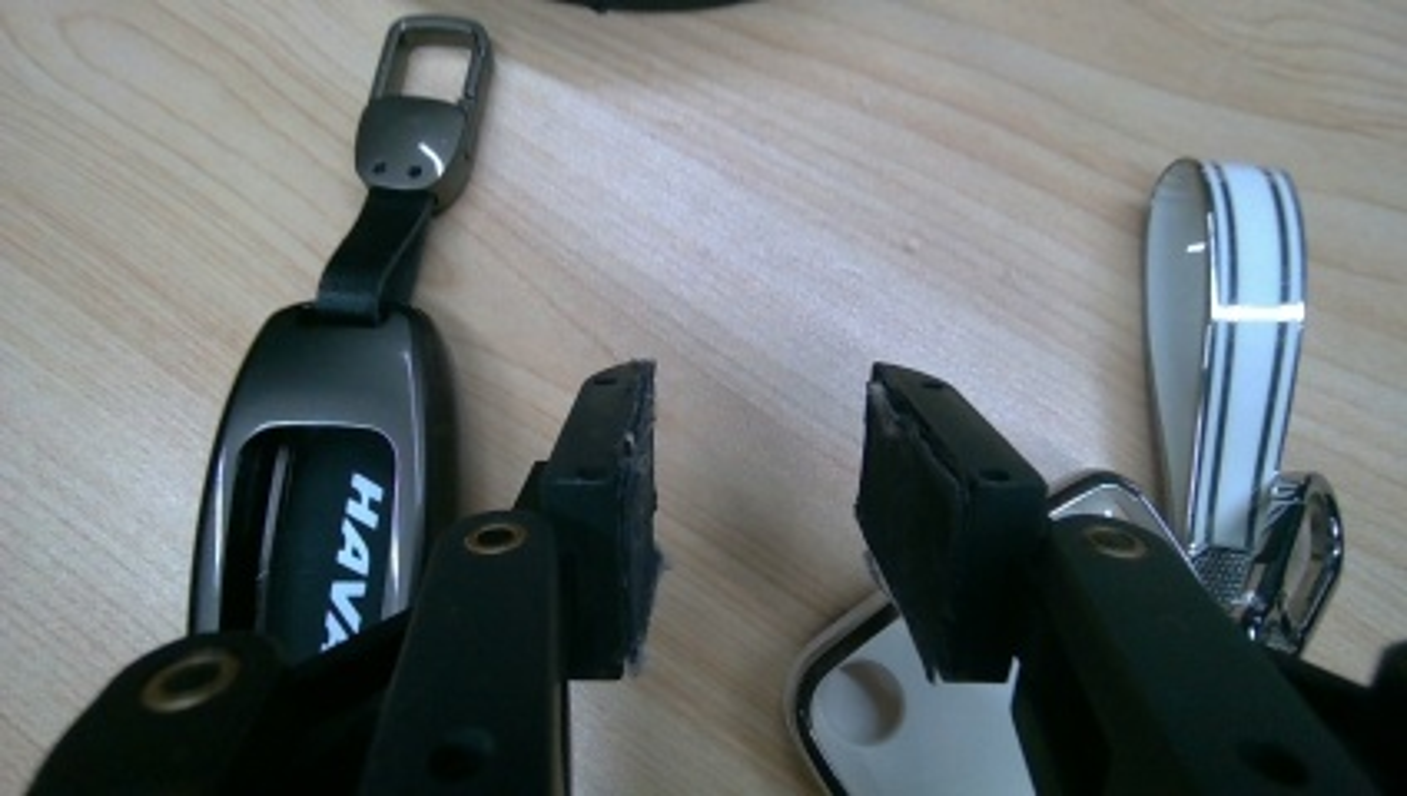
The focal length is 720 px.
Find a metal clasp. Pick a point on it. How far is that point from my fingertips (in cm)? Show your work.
Where the fingertips would meet: at (759, 439), depth ≈ 11.2 cm
Metal clasp: at (416, 131), depth ≈ 13.6 cm
Ahead = object depth - fingertip depth = 13.6 - 11.2 = 2.4 cm
Right of the fingertips ≈ -6.3 cm
Down from the fingertips ≈ -5.7 cm
Distance = √(ahead² + right² + down²) = √(2.4² + (-6.3)² + (-5.7)²) = 8.8 cm
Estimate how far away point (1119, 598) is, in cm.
6.1
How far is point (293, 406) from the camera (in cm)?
11.5
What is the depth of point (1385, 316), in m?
0.143
